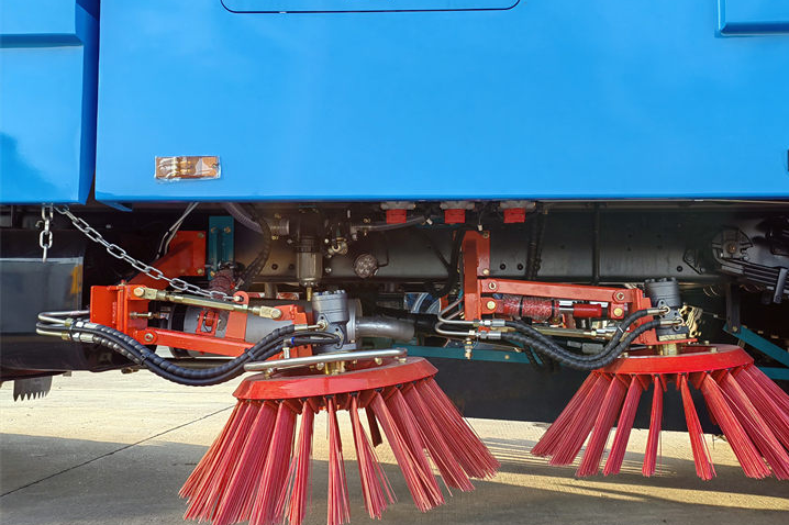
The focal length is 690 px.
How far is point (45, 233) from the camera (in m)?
1.65
